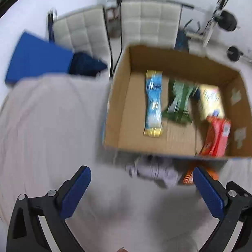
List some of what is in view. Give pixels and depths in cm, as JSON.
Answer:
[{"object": "red packet", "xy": [217, 136], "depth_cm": 23.5}, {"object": "yellow packet", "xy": [211, 99], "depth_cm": 25.8}, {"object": "blue packet", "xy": [154, 103], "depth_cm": 29.8}, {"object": "cardboard box", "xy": [118, 105], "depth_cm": 27.2}, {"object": "pale cloth", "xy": [44, 130], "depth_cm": 32.7}, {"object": "orange packet", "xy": [188, 176], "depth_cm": 25.0}]

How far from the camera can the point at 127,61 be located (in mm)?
287

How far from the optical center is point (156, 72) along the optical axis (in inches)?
13.49

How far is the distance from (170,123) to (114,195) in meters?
0.23

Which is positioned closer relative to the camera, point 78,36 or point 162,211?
point 162,211

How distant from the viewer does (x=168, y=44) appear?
2.376ft

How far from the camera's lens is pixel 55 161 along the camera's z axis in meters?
0.30

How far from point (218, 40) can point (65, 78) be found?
2.31 m

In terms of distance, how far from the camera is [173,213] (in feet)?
0.77

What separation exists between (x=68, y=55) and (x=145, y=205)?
0.88 metres

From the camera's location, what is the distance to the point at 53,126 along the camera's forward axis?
1.079 feet

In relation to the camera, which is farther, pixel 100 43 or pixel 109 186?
pixel 100 43

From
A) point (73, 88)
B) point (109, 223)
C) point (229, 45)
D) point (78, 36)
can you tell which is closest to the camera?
point (109, 223)

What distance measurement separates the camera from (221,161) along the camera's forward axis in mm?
258

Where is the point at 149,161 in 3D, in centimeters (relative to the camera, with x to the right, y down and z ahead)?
(5.1, 7.9, 26.1)

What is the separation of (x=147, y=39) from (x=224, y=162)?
0.87 metres

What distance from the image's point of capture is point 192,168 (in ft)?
0.85

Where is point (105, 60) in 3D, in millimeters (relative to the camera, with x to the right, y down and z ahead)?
(-162, -474, 814)
